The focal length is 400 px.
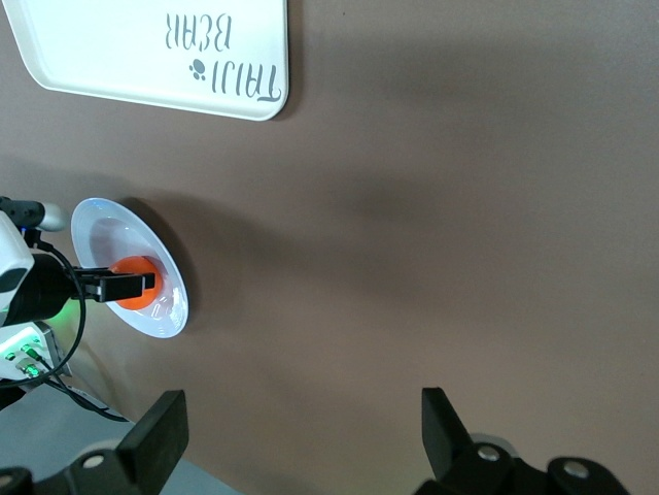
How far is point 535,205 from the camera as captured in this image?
0.981 ft

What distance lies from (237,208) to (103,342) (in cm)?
53.3

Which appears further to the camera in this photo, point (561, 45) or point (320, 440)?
point (320, 440)

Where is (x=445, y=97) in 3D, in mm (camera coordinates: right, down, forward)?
(84, -113, 295)

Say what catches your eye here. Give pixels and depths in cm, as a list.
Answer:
- orange (149, 300): 56.0 cm
- plate (169, 303): 55.9 cm

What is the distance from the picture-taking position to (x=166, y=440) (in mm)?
130

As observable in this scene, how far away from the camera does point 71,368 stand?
936 mm

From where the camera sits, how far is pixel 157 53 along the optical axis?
1.314ft

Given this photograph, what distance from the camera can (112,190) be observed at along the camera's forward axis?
1.776 feet

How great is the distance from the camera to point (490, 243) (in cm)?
32.9

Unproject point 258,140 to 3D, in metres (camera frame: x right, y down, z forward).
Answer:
(-0.072, -0.107, 0.392)

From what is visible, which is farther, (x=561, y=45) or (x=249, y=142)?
(x=249, y=142)

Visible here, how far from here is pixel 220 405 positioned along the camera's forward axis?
667mm

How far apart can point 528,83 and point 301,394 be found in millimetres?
451

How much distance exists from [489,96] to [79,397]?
1.010 metres

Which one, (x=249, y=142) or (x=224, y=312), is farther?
(x=224, y=312)

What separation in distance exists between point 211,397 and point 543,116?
630 millimetres

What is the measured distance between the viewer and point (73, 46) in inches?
17.84
